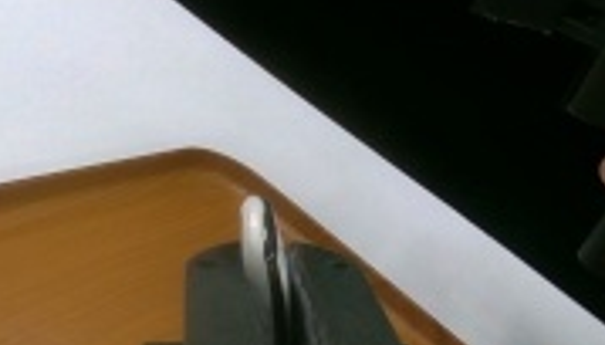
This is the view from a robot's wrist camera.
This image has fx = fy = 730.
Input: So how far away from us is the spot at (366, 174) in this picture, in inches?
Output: about 21.6in
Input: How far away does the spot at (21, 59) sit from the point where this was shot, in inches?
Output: about 15.6in
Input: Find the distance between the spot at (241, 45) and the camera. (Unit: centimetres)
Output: about 131.9cm
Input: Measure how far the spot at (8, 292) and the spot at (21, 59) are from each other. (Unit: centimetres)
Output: about 19.8cm
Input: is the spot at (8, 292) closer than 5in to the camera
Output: no
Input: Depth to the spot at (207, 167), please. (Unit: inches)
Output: about 15.4in
